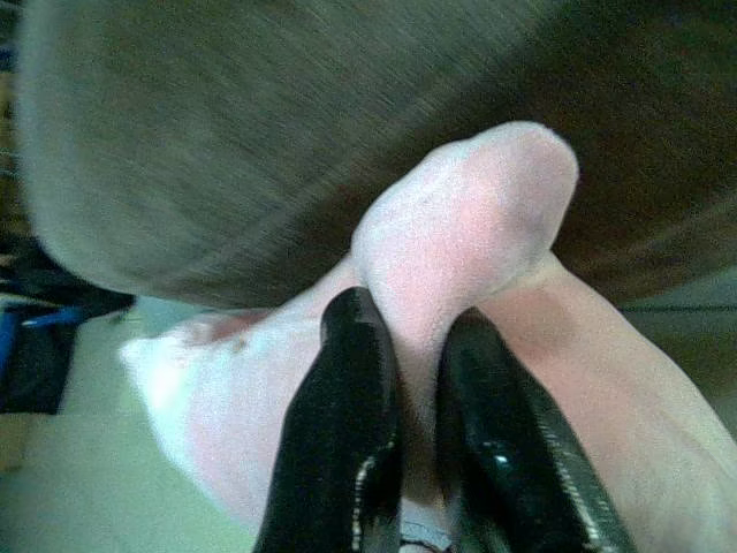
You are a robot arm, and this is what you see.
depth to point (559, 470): 5.8 cm
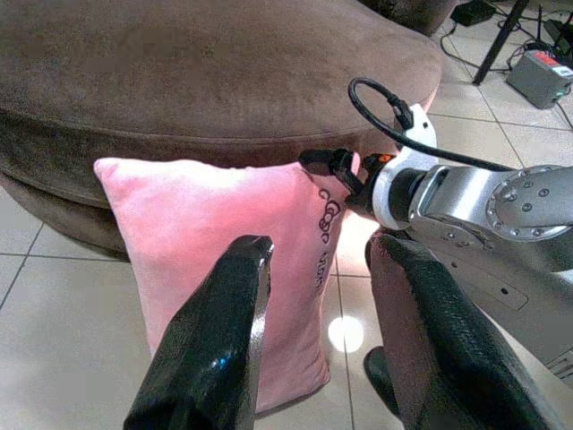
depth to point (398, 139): 28.6 cm
